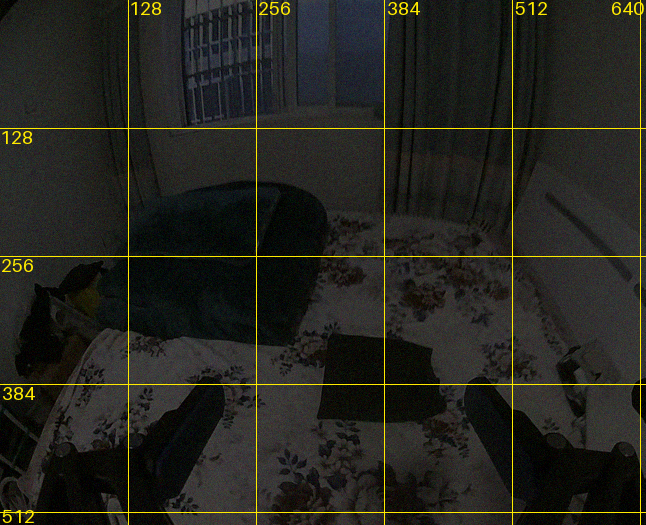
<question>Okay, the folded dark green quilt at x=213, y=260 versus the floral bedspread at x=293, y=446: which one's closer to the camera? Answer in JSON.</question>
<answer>{"result": "floral bedspread"}</answer>
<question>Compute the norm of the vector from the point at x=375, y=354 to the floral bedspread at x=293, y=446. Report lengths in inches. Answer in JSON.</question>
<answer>{"result_in": 13.9}</answer>
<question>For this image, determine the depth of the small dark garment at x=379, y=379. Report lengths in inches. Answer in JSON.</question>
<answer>{"result_in": 27.9}</answer>
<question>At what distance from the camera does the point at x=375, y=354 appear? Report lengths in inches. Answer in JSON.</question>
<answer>{"result_in": 30.8}</answer>
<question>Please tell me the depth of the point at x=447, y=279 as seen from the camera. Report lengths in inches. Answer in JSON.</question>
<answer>{"result_in": 41.5}</answer>
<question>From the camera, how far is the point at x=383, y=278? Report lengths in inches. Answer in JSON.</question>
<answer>{"result_in": 42.1}</answer>
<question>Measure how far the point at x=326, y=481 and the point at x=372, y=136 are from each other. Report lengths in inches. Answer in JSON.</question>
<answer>{"result_in": 63.6}</answer>
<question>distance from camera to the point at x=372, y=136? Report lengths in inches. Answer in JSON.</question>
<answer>{"result_in": 60.5}</answer>
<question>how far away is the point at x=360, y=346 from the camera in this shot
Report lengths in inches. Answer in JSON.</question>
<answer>{"result_in": 31.7}</answer>
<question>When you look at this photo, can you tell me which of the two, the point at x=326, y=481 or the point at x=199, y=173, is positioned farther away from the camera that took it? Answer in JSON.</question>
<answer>{"result": "point at x=199, y=173"}</answer>
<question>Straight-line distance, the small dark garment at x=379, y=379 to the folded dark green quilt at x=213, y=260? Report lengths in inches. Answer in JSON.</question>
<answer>{"result_in": 24.8}</answer>
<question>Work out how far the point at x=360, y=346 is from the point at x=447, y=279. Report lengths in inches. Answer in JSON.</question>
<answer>{"result_in": 19.3}</answer>
